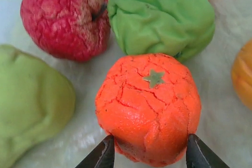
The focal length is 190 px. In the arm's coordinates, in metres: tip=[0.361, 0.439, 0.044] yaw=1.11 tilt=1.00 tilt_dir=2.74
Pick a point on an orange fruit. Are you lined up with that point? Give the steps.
Orange fruit: at (148, 104)
Going straight down, the gripper lands at: (151, 144)
Gap right in the picture ~ 0.000 m
Gap up in the picture ~ 0.015 m
Picture right, in the arm's axes = (cos(yaw), sin(yaw)) = (cos(1.11), sin(1.11)) = (0.445, 0.896)
Picture up, in the arm's axes = (-sin(yaw), cos(yaw)) = (-0.896, 0.445)
Move = gap right * picture right + gap up * picture up = 0.000 * (0.445, 0.896) + 0.015 * (-0.896, 0.445) = (-0.013, 0.007) m
Target = tip + move = (0.361, 0.439) + (-0.013, 0.007) = (0.348, 0.446) m
Distance to move = sqrt((-0.013)**2 + 0.007**2) = 0.015 m
Lined up (within 0.02 m)? 0.015 < 0.02, so yes
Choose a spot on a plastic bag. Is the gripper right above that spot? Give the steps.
Plastic bag: at (222, 124)
Going straight down, the gripper lands at: (151, 144)
Gap right in the picture ~ 0.047 m
Gap up in the picture ~ 0.019 m
Picture right, in the arm's axes = (cos(yaw), sin(yaw)) = (cos(1.11), sin(1.11)) = (0.445, 0.896)
Picture up, in the arm's axes = (-sin(yaw), cos(yaw)) = (-0.896, 0.445)
Move = gap right * picture right + gap up * picture up = 0.047 * (0.445, 0.896) + 0.019 * (-0.896, 0.445) = (0.004, 0.051) m
Target = tip + move = (0.361, 0.439) + (0.004, 0.051) = (0.365, 0.490) m
Distance to move = sqrt(0.004**2 + 0.051**2) = 0.051 m
Lined up (within 0.02 m)? 0.051 >= 0.02, so no
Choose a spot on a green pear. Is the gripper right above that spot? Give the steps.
Green pear: at (25, 104)
Going straight down, the gripper lands at: (151, 144)
Gap right in the picture ~ -0.065 m
Gap up in the picture ~ 0.019 m
Picture right, in the arm's axes = (cos(yaw), sin(yaw)) = (cos(1.11), sin(1.11)) = (0.445, 0.896)
Picture up, in the arm's axes = (-sin(yaw), cos(yaw)) = (-0.896, 0.445)
Move = gap right * picture right + gap up * picture up = -0.065 * (0.445, 0.896) + 0.019 * (-0.896, 0.445) = (-0.046, -0.050) m
Target = tip + move = (0.361, 0.439) + (-0.046, -0.050) = (0.315, 0.389) m
Distance to move = sqrt((-0.046)**2 + (-0.050)**2) = 0.068 m
Lined up (within 0.02 m)? 0.068 >= 0.02, so no
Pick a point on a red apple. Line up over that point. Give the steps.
Red apple: at (63, 15)
Going straight down, the gripper lands at: (151, 144)
Gap right in the picture ~ -0.055 m
Gap up in the picture ~ 0.078 m
Picture right, in the arm's axes = (cos(yaw), sin(yaw)) = (cos(1.11), sin(1.11)) = (0.445, 0.896)
Picture up, in the arm's axes = (-sin(yaw), cos(yaw)) = (-0.896, 0.445)
Move = gap right * picture right + gap up * picture up = -0.055 * (0.445, 0.896) + 0.078 * (-0.896, 0.445) = (-0.094, -0.015) m
Target = tip + move = (0.361, 0.439) + (-0.094, -0.015) = (0.267, 0.424) m
Distance to move = sqrt((-0.094)**2 + (-0.015)**2) = 0.095 m
Already lined up (within 0.02 m)? 0.095 >= 0.02, so no
